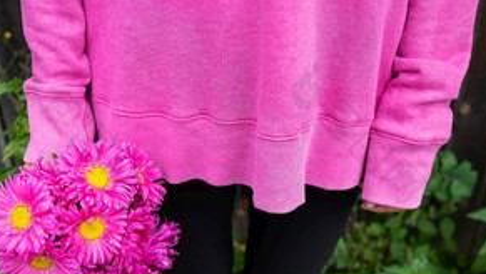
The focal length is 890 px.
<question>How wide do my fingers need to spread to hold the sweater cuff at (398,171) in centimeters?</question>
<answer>10.0</answer>
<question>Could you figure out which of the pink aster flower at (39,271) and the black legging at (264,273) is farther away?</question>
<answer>black legging</answer>
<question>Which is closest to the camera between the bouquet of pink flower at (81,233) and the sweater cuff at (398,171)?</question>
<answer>bouquet of pink flower</answer>
